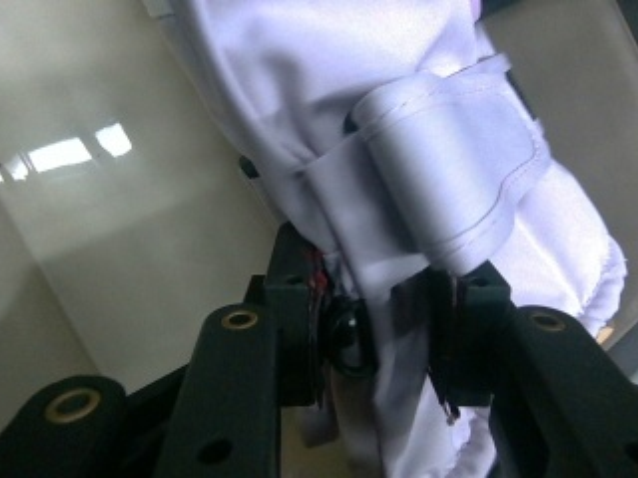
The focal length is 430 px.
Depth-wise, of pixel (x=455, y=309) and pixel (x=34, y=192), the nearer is pixel (x=455, y=309).
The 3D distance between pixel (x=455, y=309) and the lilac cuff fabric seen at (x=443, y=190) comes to 21 mm.
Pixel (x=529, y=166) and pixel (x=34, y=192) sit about 145 mm from each other.
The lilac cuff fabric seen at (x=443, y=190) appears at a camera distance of 74 mm.
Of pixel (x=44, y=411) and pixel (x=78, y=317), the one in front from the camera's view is pixel (x=44, y=411).
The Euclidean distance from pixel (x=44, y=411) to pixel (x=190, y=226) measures 105 mm.
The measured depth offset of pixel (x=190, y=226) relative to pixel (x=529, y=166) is 60 mm.
